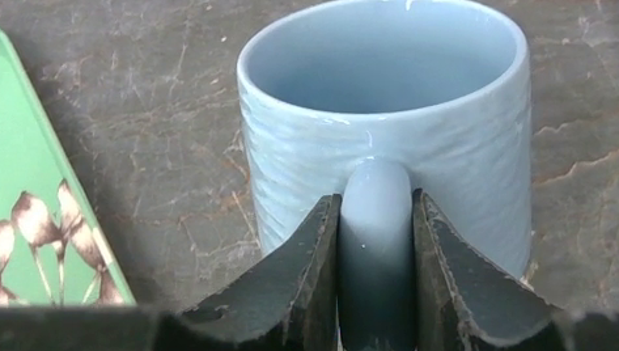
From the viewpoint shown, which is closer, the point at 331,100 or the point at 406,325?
the point at 406,325

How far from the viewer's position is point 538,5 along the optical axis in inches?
10.76

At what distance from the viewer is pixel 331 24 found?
18.4cm

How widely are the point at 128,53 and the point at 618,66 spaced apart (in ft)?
0.858

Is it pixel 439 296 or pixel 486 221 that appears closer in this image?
pixel 439 296

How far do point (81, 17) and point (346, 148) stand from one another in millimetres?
273

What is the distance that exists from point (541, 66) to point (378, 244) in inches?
7.19

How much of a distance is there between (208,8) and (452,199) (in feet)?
0.756

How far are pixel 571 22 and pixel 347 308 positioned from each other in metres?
0.212

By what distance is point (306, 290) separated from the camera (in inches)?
3.43

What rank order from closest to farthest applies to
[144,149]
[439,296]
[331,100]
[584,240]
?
[439,296]
[331,100]
[584,240]
[144,149]

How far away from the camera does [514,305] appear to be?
7.6 cm

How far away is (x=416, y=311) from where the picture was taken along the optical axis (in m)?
0.125

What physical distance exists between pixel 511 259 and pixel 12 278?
0.771 feet

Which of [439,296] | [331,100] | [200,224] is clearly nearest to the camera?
[439,296]

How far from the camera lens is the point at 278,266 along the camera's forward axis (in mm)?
98

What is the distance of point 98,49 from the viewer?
1.113 feet

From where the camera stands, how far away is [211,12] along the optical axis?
32.8 cm

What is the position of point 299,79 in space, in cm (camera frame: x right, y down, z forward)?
(-0.3, -3.1, 18.5)

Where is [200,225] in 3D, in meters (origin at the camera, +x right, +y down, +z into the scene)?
(-0.050, 0.023, 0.277)

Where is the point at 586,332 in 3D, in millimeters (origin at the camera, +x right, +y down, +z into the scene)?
(17, 9, 32)

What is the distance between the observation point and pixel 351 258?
124mm

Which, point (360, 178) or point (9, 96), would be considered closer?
point (360, 178)
